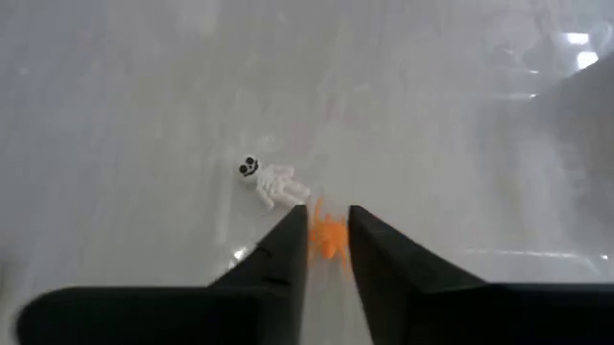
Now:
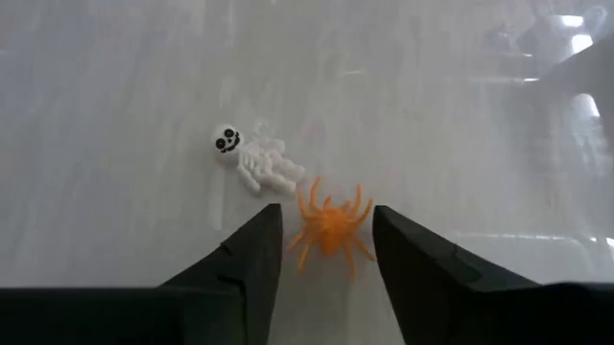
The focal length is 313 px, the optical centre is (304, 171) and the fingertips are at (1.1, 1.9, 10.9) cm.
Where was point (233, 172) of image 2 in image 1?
[252, 193]
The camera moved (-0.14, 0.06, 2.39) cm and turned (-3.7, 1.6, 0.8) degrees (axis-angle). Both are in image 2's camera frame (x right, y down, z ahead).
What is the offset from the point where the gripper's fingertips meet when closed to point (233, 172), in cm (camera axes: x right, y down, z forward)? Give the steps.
Match in image 1: (252, 193)
Lens distortion: small
Corrected for the turn = (252, 193) rotated by (3.7, -1.6, -0.8) degrees = (243, 174)
Disparity in x = 243 - 233 = 10 px
Pixels from centre = 243 - 304 = -61 px
Depth = (focal length * move right - pixels from centre * move ahead) / disparity = (313 * (-0.14) - (-61) * 2.39) / 10 = (-43.82 - (-145.79)) / 10 = 101.97 / 10 = 10.2 cm
Right of the camera = (x - centre x) * depth / focal length = (233 - 304) * 10.2 / 313 = -2.3 cm
Down from the camera = (y - centre y) * depth / focal length = (172 - 171) * 10.2 / 313 = 0.0 cm
Offset = (right, down, depth) - fingertips = (-2.3, 0.0, 10.2) - (1.1, 1.9, 10.9) = (-3.4, -1.9, -0.7) cm
Is that point where the fingertips would close? no
